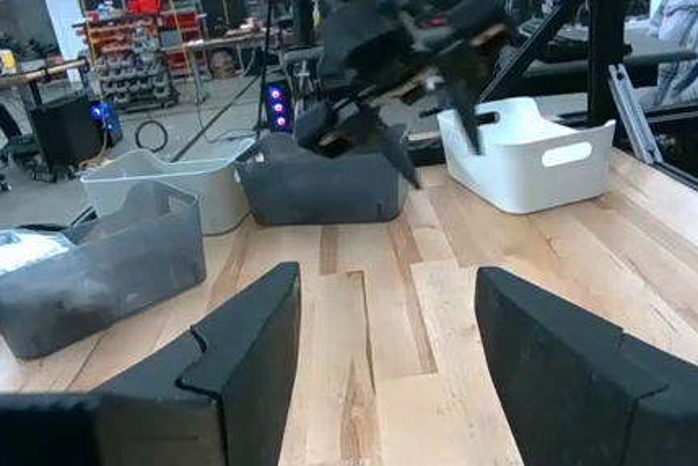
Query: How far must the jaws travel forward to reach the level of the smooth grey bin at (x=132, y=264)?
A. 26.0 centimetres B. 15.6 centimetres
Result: A.
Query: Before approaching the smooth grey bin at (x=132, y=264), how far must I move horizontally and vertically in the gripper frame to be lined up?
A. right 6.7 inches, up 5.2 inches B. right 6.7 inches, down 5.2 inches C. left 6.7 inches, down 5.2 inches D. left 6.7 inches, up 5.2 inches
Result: C.
